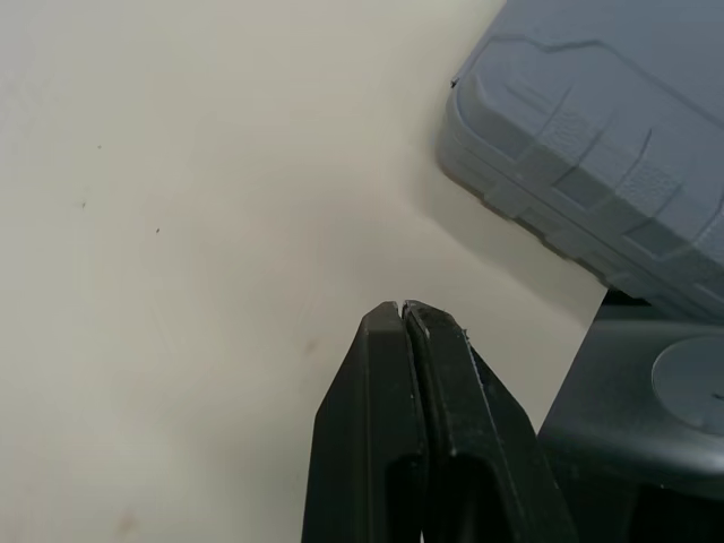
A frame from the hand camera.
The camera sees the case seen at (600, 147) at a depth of 12 cm.
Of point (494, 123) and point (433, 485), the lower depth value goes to point (433, 485).
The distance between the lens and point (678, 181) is 12 cm.
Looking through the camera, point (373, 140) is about 15 cm away.
